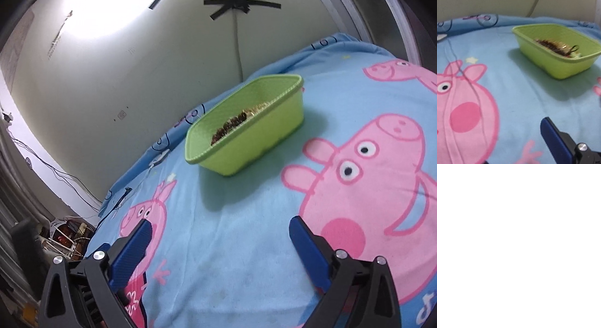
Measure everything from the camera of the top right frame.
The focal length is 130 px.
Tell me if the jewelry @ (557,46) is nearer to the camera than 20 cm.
no
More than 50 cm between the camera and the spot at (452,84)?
no
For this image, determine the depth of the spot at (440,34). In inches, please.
~14.4 in
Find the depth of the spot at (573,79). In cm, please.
~24.2 cm
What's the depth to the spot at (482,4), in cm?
~38.7 cm
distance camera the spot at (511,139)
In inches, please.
~5.6 in
